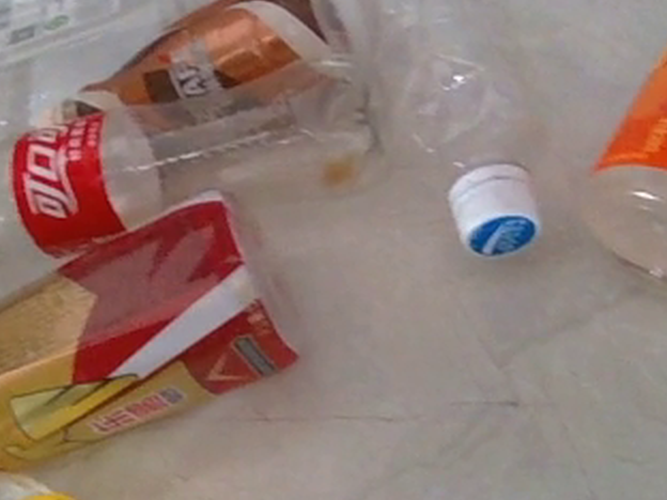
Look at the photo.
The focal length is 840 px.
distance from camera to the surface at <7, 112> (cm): 45.2
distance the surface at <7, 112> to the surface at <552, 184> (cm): 29.2
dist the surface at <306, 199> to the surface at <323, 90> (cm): 5.2
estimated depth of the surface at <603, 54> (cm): 38.7
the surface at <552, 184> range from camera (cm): 35.6
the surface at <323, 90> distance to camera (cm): 35.5
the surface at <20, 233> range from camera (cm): 37.3
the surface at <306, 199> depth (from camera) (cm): 38.0
